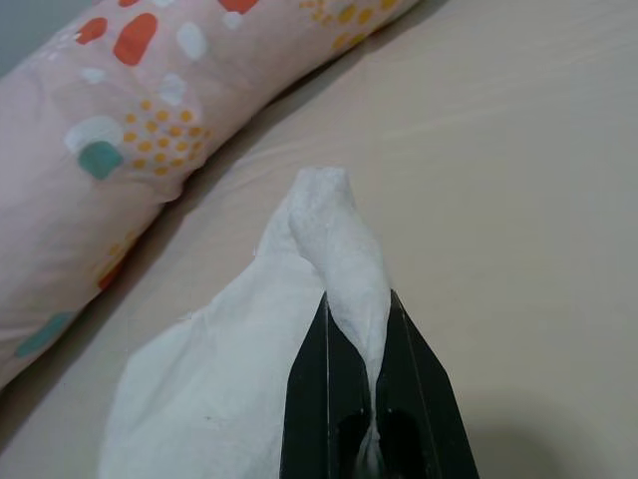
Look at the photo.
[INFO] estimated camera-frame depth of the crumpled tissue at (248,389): 117 mm
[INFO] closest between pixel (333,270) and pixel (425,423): pixel (425,423)
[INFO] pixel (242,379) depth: 123 mm
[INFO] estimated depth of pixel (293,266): 133 mm
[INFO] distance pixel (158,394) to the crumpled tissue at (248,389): 64 mm
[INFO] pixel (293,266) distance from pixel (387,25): 334 mm
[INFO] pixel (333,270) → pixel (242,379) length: 58 mm
